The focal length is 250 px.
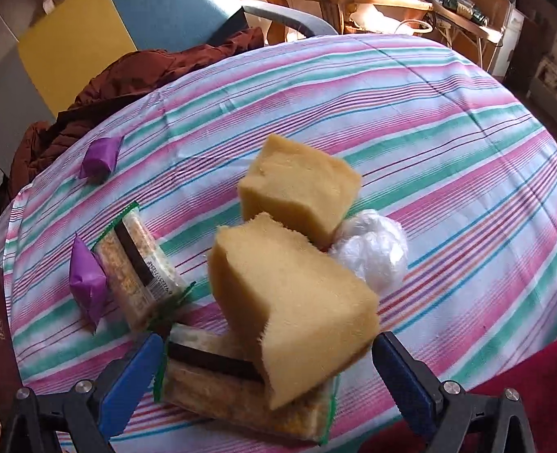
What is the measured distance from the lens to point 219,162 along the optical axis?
0.21 metres

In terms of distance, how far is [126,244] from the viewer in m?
0.16

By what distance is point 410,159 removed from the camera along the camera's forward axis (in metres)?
0.19

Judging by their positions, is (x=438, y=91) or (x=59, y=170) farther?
(x=59, y=170)

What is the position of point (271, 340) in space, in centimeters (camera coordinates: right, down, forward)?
(-0.2, 3.7, 7.8)

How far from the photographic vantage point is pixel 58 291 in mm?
174

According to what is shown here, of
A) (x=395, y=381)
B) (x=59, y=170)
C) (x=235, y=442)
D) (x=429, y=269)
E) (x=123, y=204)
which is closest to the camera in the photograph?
(x=395, y=381)

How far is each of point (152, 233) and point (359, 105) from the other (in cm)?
23.3

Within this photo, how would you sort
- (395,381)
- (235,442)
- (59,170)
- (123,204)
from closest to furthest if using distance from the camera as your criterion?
1. (395,381)
2. (235,442)
3. (123,204)
4. (59,170)

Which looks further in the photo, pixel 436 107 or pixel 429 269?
pixel 436 107

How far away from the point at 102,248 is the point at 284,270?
0.16 metres

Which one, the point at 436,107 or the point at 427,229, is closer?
the point at 427,229

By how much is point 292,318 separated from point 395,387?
0.05m

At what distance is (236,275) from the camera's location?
0.10m

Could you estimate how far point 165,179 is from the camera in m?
0.21

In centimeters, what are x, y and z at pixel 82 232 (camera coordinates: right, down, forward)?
(-20.2, -0.1, 20.3)

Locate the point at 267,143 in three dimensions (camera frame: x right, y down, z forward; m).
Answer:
(-0.008, -0.058, 0.171)

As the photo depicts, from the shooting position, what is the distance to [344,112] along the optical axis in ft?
0.75

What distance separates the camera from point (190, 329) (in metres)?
0.13

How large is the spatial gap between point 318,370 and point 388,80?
0.32m

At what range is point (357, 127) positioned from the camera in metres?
0.21

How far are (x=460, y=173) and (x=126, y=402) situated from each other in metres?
0.27

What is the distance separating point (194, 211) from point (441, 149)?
23.0cm
